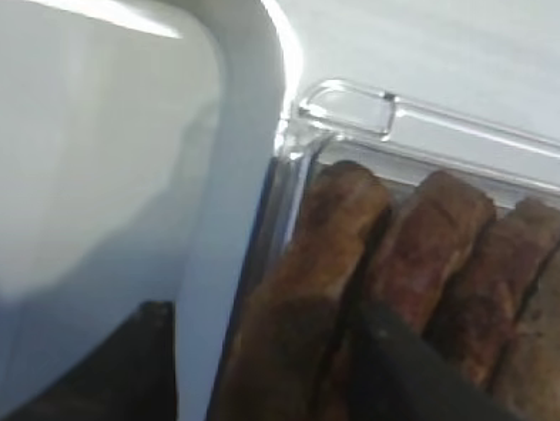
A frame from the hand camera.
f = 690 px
Query: So how far away from us is the point at (305, 300) in this picture? Use a full sentence.
Result: From the lens, the point at (305, 300) is about 12.5 centimeters away.
Query: how far away is the point at (268, 220) from the camera in this shot
Tell me briefly.
Result: The scene depth at the point at (268, 220) is 16.5 centimeters.
Query: Find which of the point at (26, 294) and the point at (324, 113) lies farther from the camera. Use a full sentence.
Result: From the camera's viewpoint, the farther of the point at (26, 294) and the point at (324, 113) is the point at (26, 294).
Query: How much distance separates the camera from the point at (549, 391)? Use a full sentence.
Result: The camera sees the point at (549, 391) at a depth of 15.0 centimeters.
Query: what depth is the point at (272, 189) at
Use a full sentence.
Result: The range from the camera to the point at (272, 189) is 16.4 centimeters.
Query: the depth at the point at (559, 267)? Use a full sentence.
Result: The point at (559, 267) lies at roughly 15.9 centimeters from the camera.
Query: Quick check: how far is the point at (559, 267) from the point at (26, 294)? Use a full sentence.
Result: The estimated distance from the point at (26, 294) to the point at (559, 267) is 12.9 centimeters.
